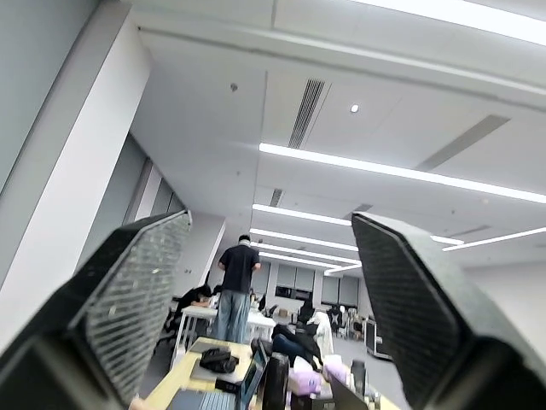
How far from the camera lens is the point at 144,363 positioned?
2.78 inches

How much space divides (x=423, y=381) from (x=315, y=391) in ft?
4.016

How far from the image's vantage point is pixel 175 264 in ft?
0.288

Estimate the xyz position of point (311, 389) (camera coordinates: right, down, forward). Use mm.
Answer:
(165, 727, 1055)

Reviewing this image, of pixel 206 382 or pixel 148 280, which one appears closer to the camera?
pixel 148 280

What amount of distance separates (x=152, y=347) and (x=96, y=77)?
166.8cm

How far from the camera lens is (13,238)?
3.549 feet

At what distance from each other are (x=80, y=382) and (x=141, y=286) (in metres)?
0.022

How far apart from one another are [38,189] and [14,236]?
218mm

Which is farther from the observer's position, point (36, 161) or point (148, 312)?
point (36, 161)

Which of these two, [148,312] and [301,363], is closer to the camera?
[148,312]

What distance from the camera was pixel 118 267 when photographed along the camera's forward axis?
59mm

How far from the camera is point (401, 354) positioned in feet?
0.224

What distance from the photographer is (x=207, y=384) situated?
3.832 feet

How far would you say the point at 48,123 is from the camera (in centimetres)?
121.6

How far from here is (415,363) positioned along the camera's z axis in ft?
0.207

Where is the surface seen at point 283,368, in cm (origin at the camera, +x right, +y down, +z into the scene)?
(4.9, 62.1, 102.3)

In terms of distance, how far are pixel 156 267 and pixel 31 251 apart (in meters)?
1.491

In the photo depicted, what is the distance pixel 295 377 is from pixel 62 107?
1633 mm

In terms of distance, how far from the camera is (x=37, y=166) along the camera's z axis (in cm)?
116.5

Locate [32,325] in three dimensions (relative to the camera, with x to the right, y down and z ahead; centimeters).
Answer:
(-4.2, 2.0, 4.6)

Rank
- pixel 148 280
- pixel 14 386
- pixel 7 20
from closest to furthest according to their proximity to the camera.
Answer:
pixel 14 386 < pixel 148 280 < pixel 7 20

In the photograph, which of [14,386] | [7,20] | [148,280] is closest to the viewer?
[14,386]
